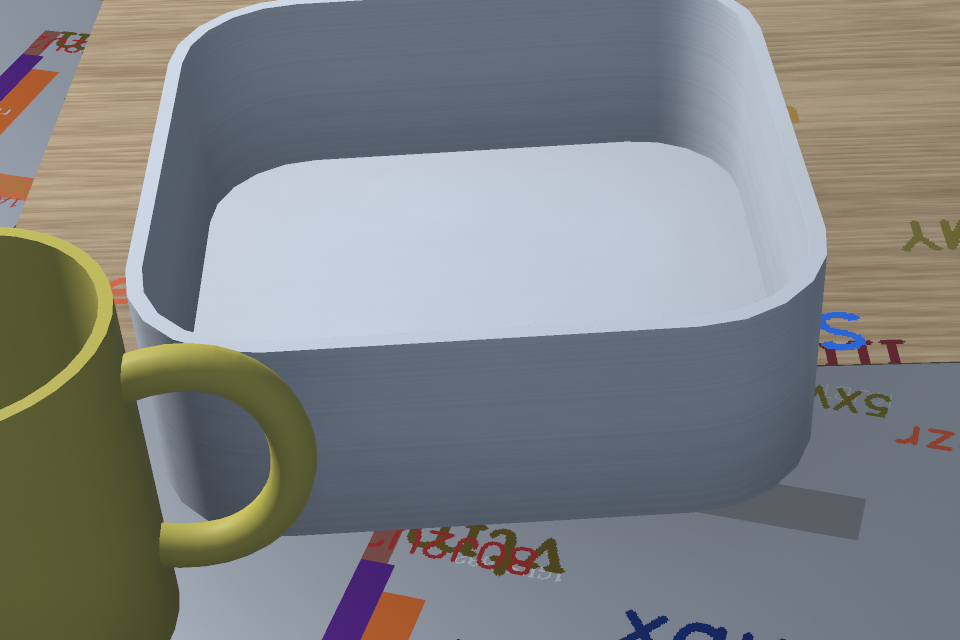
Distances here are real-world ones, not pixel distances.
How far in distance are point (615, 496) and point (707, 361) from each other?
0.045 metres

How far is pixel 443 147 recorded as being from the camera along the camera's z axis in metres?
0.545

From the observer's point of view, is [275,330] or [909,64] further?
[909,64]

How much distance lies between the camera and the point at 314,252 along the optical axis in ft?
1.666

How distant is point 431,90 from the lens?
1.745ft

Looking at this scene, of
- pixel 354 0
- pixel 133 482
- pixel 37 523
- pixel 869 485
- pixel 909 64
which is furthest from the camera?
pixel 909 64

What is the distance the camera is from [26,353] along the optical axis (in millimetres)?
397

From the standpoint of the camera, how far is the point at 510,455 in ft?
1.340

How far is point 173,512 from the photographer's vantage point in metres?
0.431

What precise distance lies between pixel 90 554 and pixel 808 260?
17.2 centimetres

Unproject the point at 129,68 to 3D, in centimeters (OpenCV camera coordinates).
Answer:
(-12.0, -8.6, 60.2)

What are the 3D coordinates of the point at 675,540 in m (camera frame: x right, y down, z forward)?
(0.046, 0.052, 0.416)

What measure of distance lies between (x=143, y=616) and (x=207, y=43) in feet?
0.616

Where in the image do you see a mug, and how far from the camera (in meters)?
(96, 460), 0.352 meters

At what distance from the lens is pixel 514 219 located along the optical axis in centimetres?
51.6

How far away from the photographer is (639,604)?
0.400m

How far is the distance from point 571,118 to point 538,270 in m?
0.066

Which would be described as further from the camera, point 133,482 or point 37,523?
point 133,482
